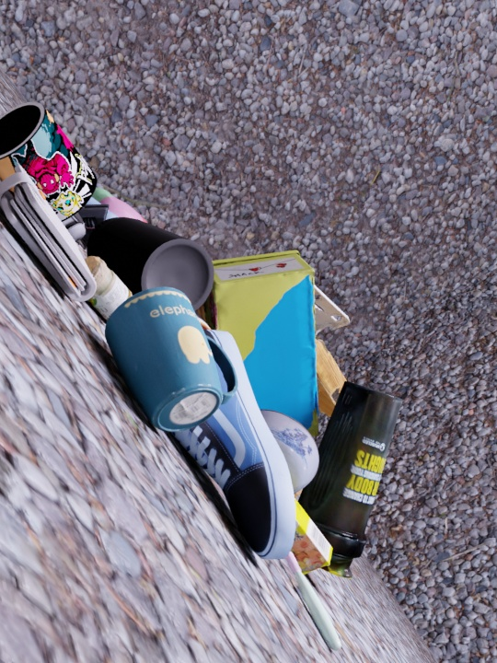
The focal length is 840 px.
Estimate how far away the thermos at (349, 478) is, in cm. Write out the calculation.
Edge pixels: (373, 389), (324, 569)
Physical span parallel to the image plane ≈ 22.0 cm
Span in pixels = sqrt((373 - 324)^2 + (569 - 389)^2) = 187 px
Depth = focal length * physical span / span in pixels = 840 * 22.0 / 187 = 98.8 cm
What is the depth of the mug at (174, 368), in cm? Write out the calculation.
Edge pixels: (132, 295), (199, 424)
Physical span parallel to the image plane ≈ 12.6 cm
Span in pixels = sqrt((199 - 132)^2 + (424 - 295)^2) = 145 px
Depth = focal length * physical span / span in pixels = 840 * 12.6 / 145 = 73.0 cm
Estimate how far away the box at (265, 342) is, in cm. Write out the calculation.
Edge pixels: (294, 250), (299, 422)
Physical span parallel to the image plane ≈ 20.3 cm
Span in pixels = sqrt((299 - 294)^2 + (422 - 250)^2) = 172 px
Depth = focal length * physical span / span in pixels = 840 * 20.3 / 172 = 99.1 cm
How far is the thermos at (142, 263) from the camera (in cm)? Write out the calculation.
Edge pixels: (88, 237), (212, 286)
Physical span parallel to the image plane ≈ 15.4 cm
Span in pixels = sqrt((212 - 88)^2 + (286 - 237)^2) = 133 px
Depth = focal length * physical span / span in pixels = 840 * 15.4 / 133 = 97.3 cm
